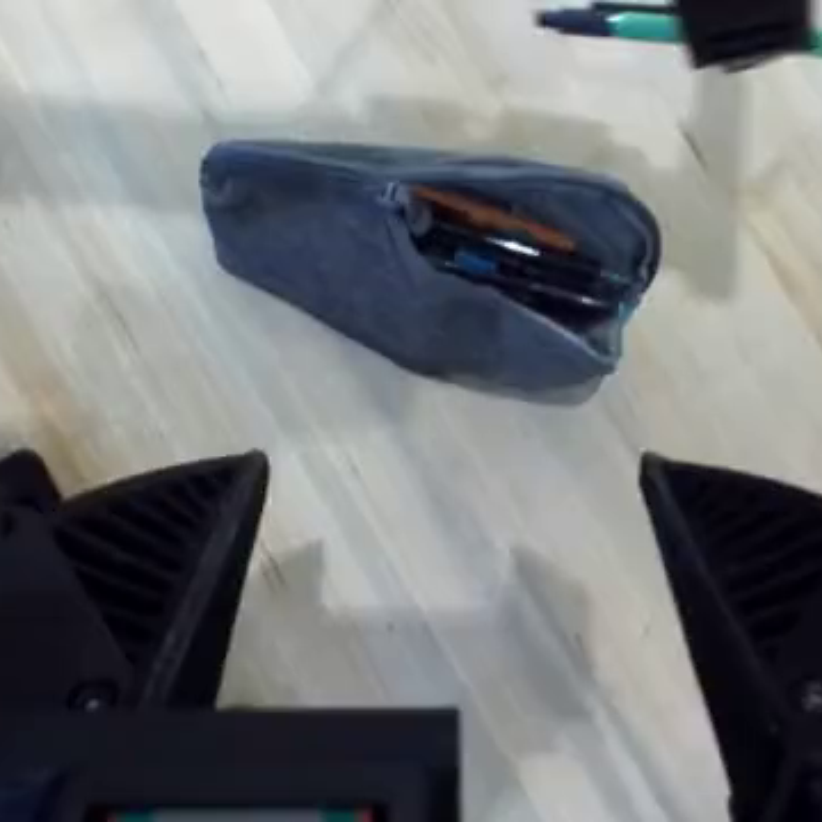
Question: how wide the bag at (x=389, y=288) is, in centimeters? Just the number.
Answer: 11.4

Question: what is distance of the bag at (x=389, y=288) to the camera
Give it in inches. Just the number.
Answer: 16.0

